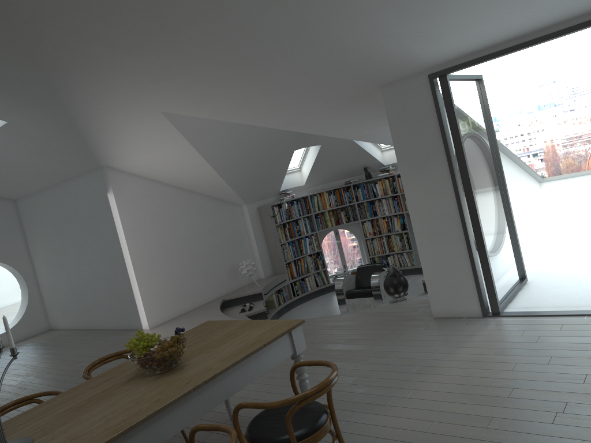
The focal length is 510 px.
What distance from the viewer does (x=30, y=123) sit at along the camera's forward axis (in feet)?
20.7

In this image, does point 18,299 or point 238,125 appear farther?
point 18,299

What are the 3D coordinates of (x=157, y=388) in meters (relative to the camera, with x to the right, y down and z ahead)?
(-0.77, 1.02, 2.86)

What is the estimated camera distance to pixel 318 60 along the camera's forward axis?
4.75 meters

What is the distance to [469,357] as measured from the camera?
416 cm

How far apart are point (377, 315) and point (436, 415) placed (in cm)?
247

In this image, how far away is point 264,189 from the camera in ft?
32.2

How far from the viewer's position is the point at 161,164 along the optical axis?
25.1 ft

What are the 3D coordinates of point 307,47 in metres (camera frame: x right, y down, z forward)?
(0.11, -1.41, 4.54)

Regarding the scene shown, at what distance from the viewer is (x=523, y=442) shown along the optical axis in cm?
290

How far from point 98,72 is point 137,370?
123 inches

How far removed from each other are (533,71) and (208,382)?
2082cm

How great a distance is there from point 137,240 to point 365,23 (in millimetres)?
5317

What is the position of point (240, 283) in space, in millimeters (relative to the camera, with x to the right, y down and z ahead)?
(-1020, 1448, 9571)

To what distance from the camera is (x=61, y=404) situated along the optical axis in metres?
3.00

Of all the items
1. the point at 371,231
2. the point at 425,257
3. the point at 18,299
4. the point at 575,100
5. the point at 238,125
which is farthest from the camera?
the point at 575,100

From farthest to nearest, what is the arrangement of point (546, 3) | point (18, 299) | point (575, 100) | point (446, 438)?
point (575, 100) > point (18, 299) > point (546, 3) > point (446, 438)

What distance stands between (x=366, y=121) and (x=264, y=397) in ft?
10.8

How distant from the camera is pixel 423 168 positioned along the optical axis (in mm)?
5083

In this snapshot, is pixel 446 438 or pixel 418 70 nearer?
pixel 446 438

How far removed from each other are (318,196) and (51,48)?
21.3 feet

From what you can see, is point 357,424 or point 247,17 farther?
point 247,17

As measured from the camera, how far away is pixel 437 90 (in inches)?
192
